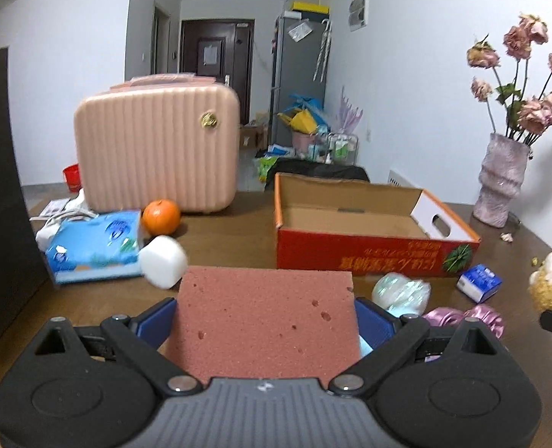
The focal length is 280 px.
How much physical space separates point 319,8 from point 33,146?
3456 mm

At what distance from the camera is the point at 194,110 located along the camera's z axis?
0.421 m

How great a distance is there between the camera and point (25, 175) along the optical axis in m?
2.264

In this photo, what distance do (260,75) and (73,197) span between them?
4.347 metres

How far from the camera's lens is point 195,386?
0.057 m

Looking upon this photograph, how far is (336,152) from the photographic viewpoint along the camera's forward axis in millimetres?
1965

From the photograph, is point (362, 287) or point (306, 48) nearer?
point (362, 287)

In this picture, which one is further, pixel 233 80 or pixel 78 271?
pixel 233 80

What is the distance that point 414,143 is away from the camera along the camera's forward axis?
1.332m

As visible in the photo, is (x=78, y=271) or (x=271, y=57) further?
(x=271, y=57)

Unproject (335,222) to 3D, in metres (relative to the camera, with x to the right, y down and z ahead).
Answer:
(0.114, -0.004, 0.537)

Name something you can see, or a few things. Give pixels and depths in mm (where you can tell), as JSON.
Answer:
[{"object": "open red carton", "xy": [363, 227]}, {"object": "plush toy", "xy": [551, 281]}, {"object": "pink suitcase", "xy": [158, 148], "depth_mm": 439}, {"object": "pink sponge", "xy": [268, 319], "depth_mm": 133}]

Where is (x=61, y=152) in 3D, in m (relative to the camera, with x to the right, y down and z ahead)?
(-2.212, -0.766, 2.256)

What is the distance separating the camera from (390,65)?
58.09 inches

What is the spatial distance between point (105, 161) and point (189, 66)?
4.430 m

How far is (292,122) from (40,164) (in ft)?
9.060

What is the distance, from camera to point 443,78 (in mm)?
1019

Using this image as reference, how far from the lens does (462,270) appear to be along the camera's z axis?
0.391m
